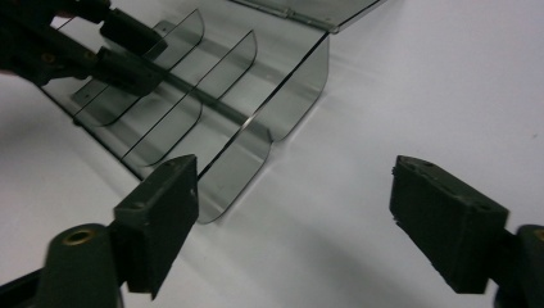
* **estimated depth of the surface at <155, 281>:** 65 millimetres
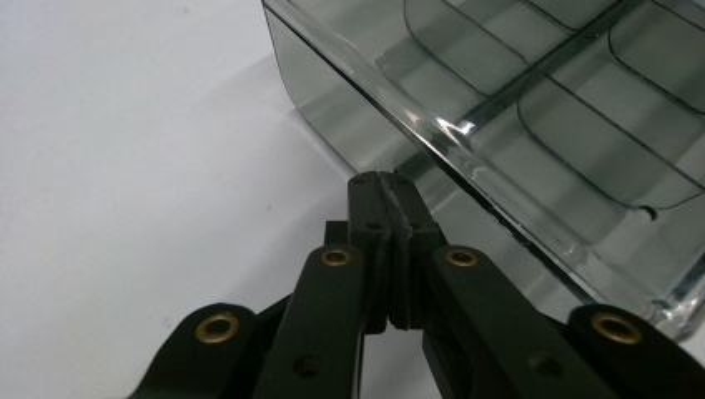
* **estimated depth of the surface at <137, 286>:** 116 millimetres
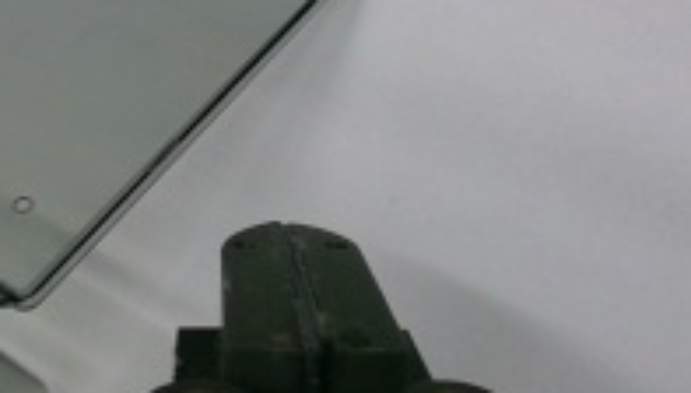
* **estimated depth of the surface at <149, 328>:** 139 millimetres
